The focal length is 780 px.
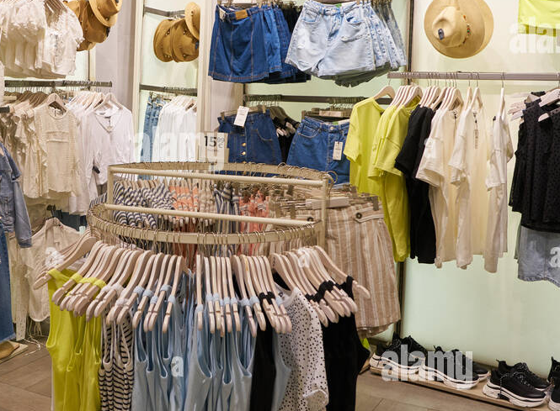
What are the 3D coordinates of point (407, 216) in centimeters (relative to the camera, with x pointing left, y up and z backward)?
(-68, -6, -435)

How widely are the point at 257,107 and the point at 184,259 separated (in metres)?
2.51

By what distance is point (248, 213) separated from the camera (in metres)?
3.21

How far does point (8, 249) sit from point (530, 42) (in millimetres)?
3098

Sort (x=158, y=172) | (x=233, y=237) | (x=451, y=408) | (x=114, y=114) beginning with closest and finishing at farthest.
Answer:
1. (x=233, y=237)
2. (x=158, y=172)
3. (x=451, y=408)
4. (x=114, y=114)

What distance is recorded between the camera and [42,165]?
4343 millimetres

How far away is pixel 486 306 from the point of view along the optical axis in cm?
464

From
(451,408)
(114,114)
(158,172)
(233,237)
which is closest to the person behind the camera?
(233,237)

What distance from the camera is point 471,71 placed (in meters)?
4.47

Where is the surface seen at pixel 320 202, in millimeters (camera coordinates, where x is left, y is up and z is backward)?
(-149, 14, -3003)

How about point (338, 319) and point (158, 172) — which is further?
point (158, 172)

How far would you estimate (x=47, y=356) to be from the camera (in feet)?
14.7

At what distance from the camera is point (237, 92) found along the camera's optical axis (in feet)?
17.3

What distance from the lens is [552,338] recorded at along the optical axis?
4.47 meters

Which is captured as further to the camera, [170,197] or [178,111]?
[178,111]

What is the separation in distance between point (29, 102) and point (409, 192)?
7.35 ft

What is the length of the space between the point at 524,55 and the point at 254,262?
2.54 m

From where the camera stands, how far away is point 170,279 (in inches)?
96.5

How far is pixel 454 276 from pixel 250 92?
176cm

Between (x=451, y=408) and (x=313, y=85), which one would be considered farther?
(x=313, y=85)

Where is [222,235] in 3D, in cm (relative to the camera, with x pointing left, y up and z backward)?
(18, -9, -243)

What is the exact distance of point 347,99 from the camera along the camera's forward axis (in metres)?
4.84

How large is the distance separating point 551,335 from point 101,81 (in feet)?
10.9
